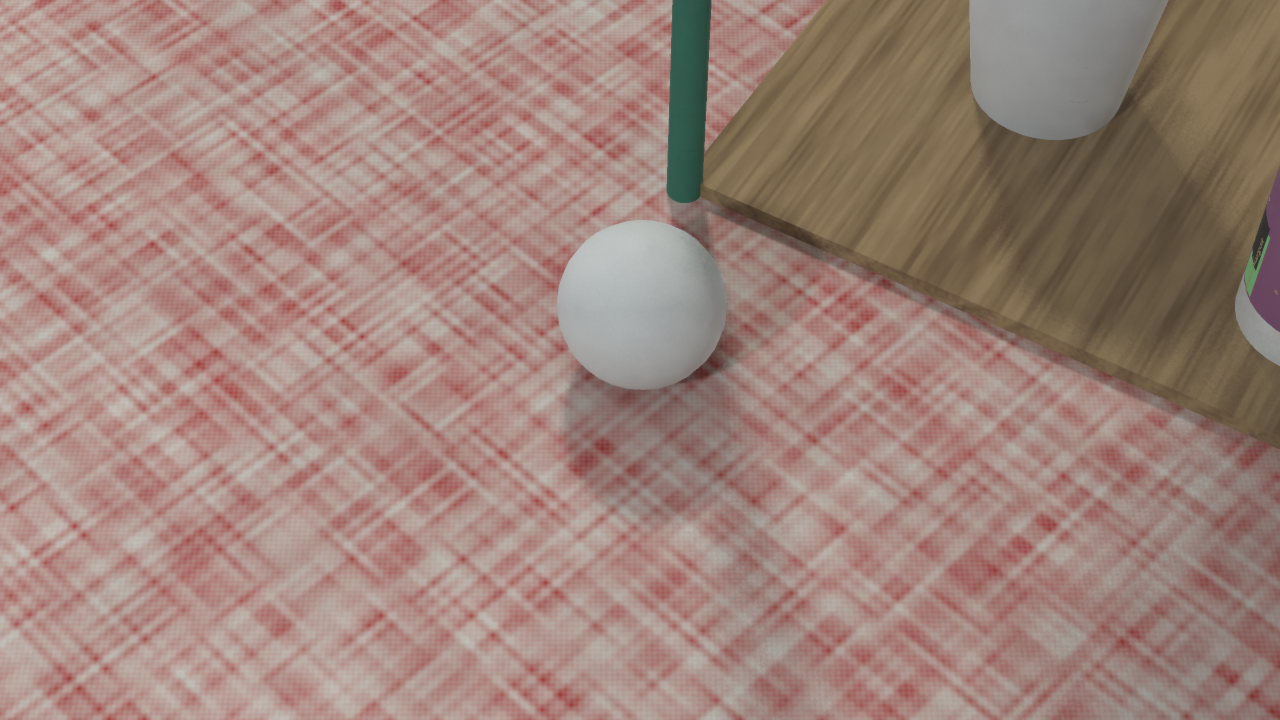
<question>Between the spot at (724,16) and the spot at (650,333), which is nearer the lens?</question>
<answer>spot at (650,333)</answer>
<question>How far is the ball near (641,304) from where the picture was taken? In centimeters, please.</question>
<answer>72.1</answer>
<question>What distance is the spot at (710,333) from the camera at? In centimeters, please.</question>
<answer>73.5</answer>
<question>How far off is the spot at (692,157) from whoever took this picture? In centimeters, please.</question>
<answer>80.0</answer>
